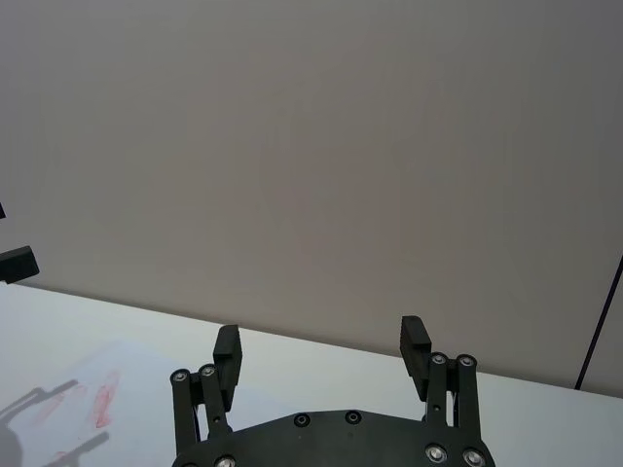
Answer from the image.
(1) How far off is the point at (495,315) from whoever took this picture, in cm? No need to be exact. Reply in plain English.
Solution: It's roughly 40 cm from the lens.
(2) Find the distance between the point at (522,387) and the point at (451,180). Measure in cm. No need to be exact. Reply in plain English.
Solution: Roughly 23 cm.
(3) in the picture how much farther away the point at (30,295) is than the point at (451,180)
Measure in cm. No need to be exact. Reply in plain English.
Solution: It's 13 cm deeper.
